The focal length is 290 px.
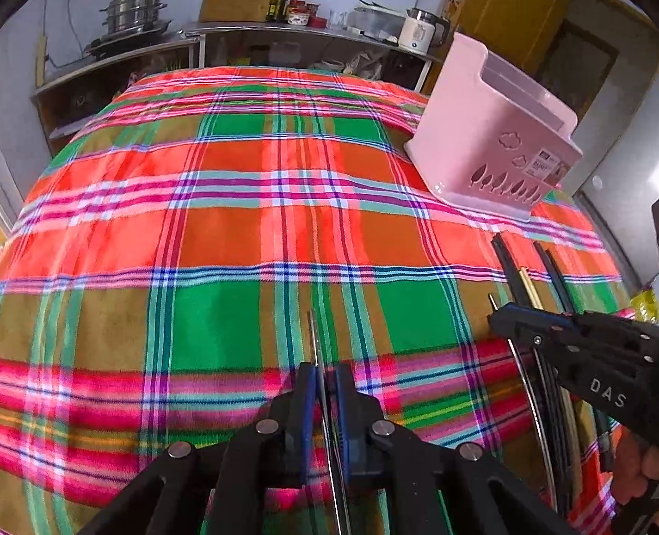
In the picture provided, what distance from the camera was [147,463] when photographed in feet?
0.251

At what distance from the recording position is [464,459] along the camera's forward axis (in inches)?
2.24

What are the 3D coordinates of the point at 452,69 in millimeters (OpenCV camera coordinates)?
(104, -176, 185)

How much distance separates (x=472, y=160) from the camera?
0.196 m

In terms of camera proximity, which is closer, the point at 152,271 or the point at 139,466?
the point at 139,466

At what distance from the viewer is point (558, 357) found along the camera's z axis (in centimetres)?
10.0

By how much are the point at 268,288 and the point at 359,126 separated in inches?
7.92

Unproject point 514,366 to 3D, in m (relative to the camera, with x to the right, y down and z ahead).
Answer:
(0.120, 0.060, 0.147)

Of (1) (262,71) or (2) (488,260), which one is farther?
(1) (262,71)

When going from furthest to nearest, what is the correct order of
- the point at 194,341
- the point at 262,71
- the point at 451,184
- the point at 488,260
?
the point at 262,71 > the point at 451,184 > the point at 488,260 > the point at 194,341

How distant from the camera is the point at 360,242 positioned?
0.172 meters

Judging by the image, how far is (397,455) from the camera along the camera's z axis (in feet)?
0.205

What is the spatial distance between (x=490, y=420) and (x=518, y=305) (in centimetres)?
7.4

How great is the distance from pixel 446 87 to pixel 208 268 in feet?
0.783

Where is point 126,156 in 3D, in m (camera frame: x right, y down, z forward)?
(-0.167, -0.098, 0.179)

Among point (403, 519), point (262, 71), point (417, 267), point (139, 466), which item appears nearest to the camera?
point (403, 519)

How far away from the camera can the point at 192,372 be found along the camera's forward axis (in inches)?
4.28

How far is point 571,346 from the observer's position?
0.331 feet

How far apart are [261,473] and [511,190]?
0.289m

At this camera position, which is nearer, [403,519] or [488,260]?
[403,519]

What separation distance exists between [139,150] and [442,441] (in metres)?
0.293

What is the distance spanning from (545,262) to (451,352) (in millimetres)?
174

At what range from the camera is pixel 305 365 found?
114 millimetres
